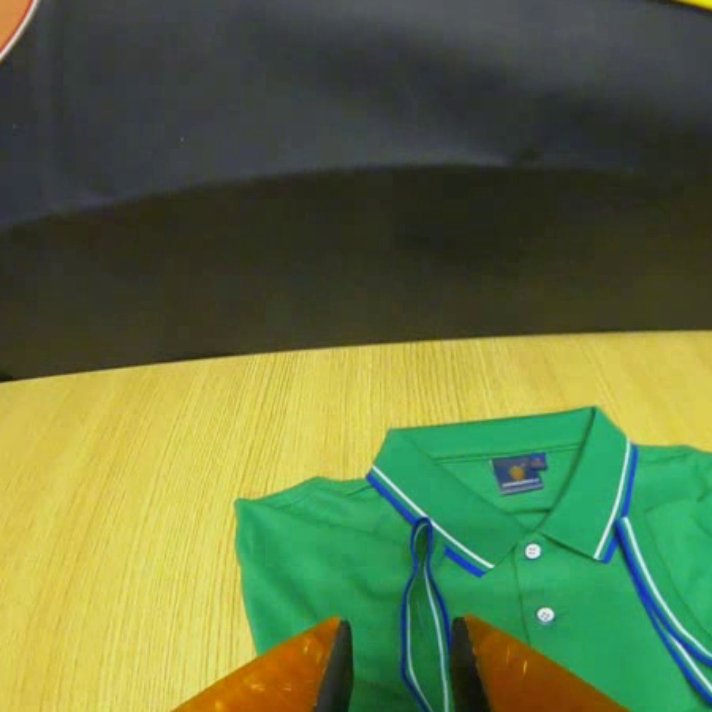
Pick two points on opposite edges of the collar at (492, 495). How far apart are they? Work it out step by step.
Real size ≈ 14.2 cm
Opposite edges: (394, 507), (632, 480)
Size in pixels = √((632 - 394)² + (507 - 480)²) = 240 px
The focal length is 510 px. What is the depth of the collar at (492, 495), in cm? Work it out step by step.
Depth = focal length × real size / size in pixels = 510 × 14.2 / 240 = 30.2 cm
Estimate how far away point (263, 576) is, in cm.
25.2
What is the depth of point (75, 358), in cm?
39.3
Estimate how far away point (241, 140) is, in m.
0.260
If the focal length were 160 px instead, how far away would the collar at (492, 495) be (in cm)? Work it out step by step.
Depth = focal length × real size / size in pixels = 160 × 14.2 / 240 = 9.5 cm
